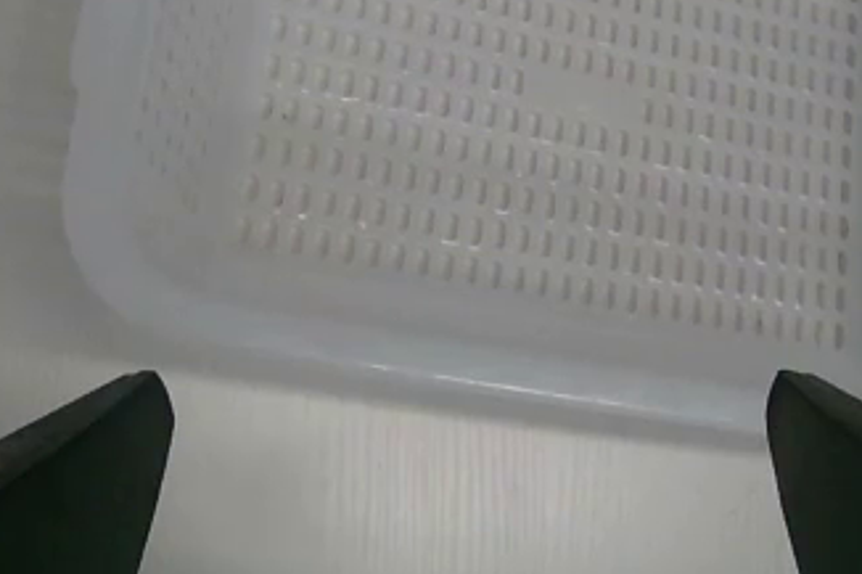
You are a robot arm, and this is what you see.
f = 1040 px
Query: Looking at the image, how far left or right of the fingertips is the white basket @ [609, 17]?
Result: Right 5.6 centimeters
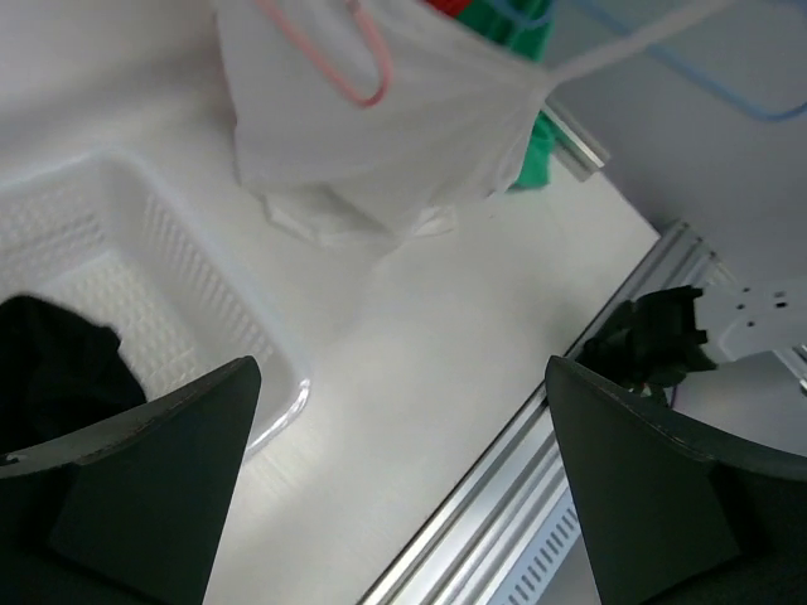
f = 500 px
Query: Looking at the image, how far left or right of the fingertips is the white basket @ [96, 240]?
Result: Left 27.1 centimeters
